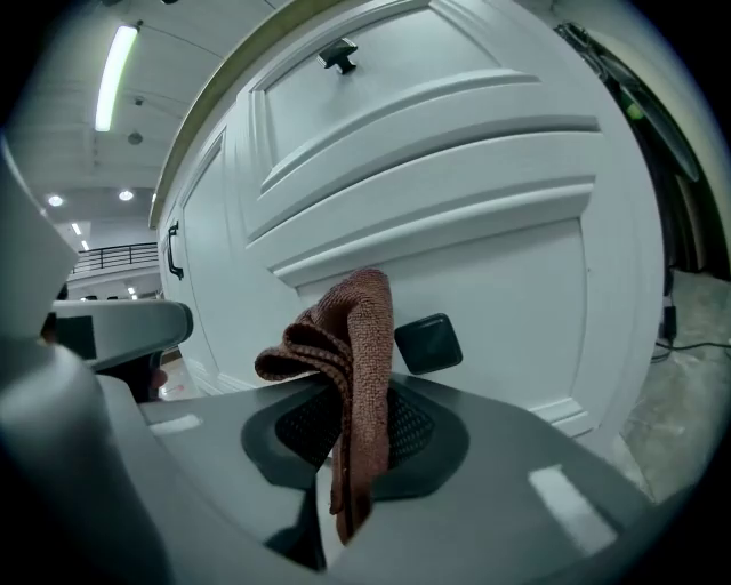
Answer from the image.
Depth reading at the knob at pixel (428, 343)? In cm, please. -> 8 cm
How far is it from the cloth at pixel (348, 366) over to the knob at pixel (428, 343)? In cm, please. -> 4 cm
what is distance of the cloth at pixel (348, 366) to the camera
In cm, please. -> 8 cm
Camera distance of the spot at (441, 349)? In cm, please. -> 8 cm
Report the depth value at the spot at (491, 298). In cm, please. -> 8 cm
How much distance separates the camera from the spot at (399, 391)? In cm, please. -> 7 cm
